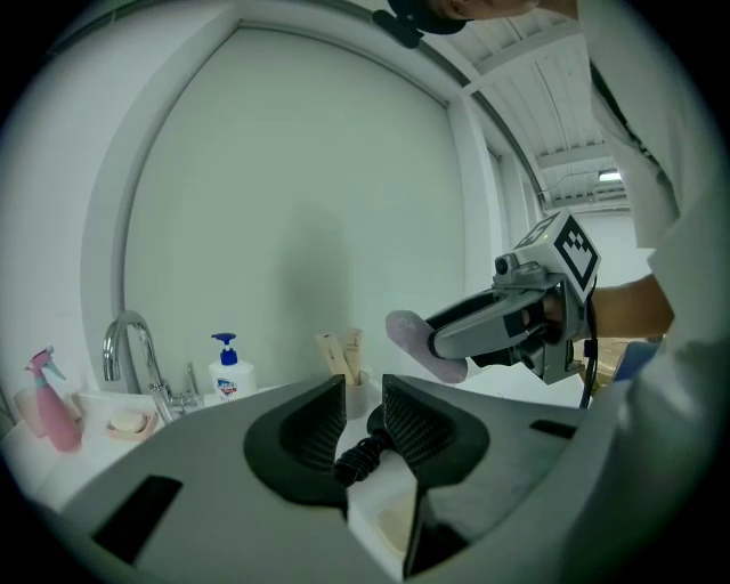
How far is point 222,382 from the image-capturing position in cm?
24.1

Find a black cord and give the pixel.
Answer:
(357, 459)

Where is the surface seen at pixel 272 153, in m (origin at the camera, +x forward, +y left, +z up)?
(0.451, 0.313, 0.469)

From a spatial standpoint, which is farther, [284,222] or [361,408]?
[284,222]

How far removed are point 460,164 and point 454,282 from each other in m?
0.869

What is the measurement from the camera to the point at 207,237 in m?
0.387

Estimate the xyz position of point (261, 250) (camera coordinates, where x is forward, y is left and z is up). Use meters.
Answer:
(0.471, 0.311, 0.124)

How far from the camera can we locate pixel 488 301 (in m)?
0.168

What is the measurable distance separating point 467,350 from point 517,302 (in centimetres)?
5.6

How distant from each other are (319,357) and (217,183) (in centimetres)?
67.0

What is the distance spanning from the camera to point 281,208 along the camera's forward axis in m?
0.489

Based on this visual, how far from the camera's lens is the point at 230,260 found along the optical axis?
42.9 centimetres

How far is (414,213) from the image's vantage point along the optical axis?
2.537 ft

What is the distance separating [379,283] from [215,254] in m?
0.575

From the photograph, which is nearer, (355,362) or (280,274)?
(355,362)

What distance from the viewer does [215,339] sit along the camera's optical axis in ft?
1.344

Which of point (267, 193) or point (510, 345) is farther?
point (267, 193)

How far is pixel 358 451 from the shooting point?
0.214m
